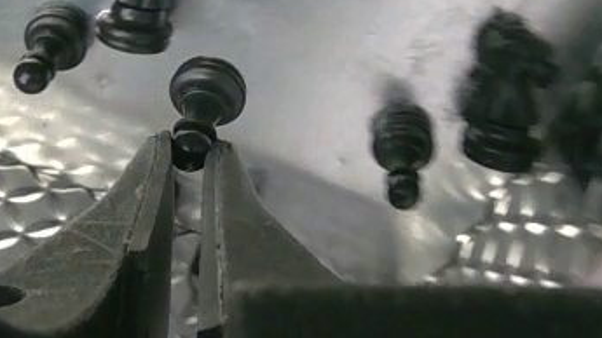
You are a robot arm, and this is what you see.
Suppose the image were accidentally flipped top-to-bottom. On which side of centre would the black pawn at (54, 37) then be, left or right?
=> Left
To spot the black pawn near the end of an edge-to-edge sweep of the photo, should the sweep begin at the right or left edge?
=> Right
